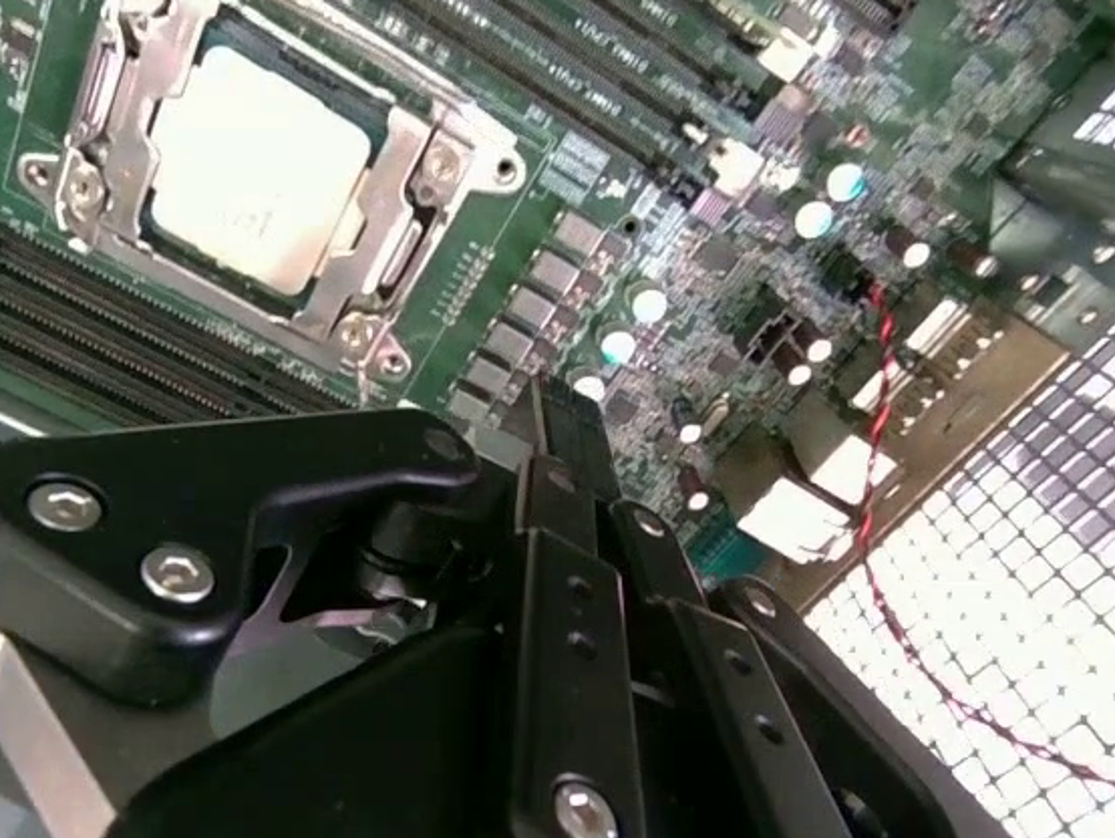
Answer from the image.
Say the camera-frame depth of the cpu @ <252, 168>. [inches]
6.9 in
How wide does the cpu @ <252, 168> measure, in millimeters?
43 mm
